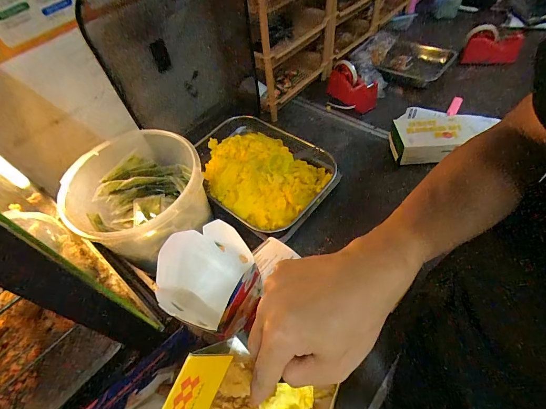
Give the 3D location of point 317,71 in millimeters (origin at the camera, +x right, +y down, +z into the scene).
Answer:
(150, -449, 1025)

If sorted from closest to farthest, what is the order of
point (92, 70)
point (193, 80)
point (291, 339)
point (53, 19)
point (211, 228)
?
point (291, 339), point (211, 228), point (53, 19), point (92, 70), point (193, 80)

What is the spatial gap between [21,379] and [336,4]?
1.280m

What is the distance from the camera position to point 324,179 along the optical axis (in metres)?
0.755

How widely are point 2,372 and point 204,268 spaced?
33.9 cm

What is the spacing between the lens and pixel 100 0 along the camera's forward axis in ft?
1.956

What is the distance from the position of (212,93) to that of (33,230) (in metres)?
0.592

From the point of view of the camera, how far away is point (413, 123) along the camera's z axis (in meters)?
0.772

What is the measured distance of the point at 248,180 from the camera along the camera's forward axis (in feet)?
2.321

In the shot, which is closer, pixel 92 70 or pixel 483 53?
pixel 92 70

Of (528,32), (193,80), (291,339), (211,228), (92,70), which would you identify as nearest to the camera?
(291,339)

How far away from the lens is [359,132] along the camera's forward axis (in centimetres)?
87.9

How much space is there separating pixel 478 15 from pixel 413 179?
3.562 ft

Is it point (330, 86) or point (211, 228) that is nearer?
point (211, 228)

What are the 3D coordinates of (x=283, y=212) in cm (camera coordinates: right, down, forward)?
(2.3, 1.7, 67.0)

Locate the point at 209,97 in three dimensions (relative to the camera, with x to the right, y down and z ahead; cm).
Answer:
(-19.4, -32.5, 92.0)

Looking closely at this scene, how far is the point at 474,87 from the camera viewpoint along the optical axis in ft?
3.438

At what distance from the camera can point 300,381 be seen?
220 mm

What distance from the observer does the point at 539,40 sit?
102.3 cm

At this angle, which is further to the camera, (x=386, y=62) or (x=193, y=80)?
(x=386, y=62)

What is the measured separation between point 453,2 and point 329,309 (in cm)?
156.2

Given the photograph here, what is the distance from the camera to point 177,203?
495 millimetres

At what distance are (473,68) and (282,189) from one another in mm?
838
